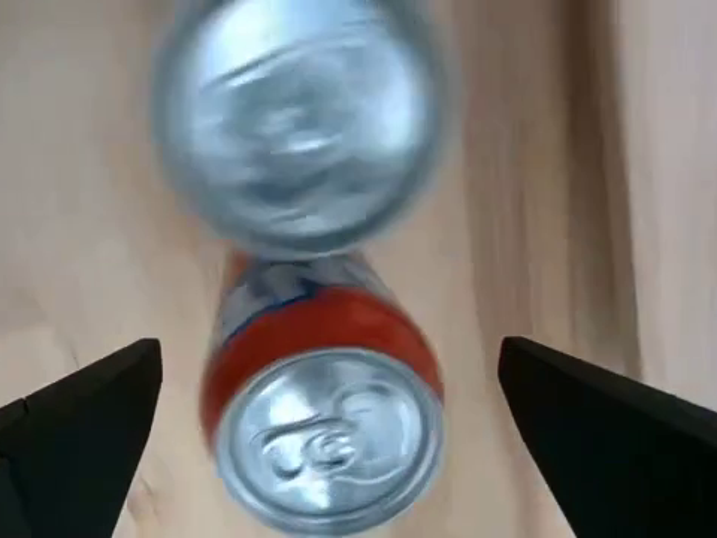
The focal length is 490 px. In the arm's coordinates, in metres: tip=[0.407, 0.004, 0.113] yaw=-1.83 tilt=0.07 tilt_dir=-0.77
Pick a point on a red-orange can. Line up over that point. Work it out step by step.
Red-orange can: pixel (324, 404)
Spot straight below the gripper: (336, 346)
Error right in the picture ≈ -0.003 m
Error up in the picture ≈ -0.014 m
Picture right, in the arm's axes = (cos(yaw), sin(yaw)) = (cos(-1.83), sin(-1.83)) = (-0.256, -0.967)
Picture up, in the arm's axes = (-sin(yaw), cos(yaw)) = (0.967, -0.256)
Move = error right × picture right + error up × picture up = -0.003 × (-0.256, -0.967) + (-0.014) × (0.967, -0.256) = (-0.013, 0.006) m
New position = tip + move = (0.407, 0.004) + (-0.013, 0.006) = (0.394, 0.010) m
Length of the move = √((-0.013)² + 0.006²) = 0.014 m
Lined up to begin with (within 0.02 m)? 0.014 < 0.02, so yes
